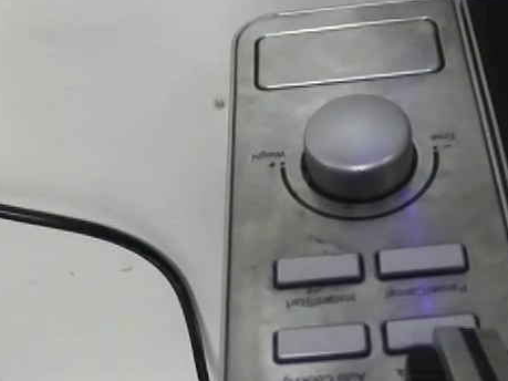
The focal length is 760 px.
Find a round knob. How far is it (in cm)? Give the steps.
Location: (356, 146)
Edges: (302, 148), (415, 148)
Apparent size = 415 - 302 = 113 px
Real size: about 3.1 cm
Depth = focal length * real size / apparent size = 760 * 3.1 / 113 = 20.8 cm
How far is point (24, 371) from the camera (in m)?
0.487
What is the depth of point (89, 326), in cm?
44.5
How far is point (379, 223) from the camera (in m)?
0.204
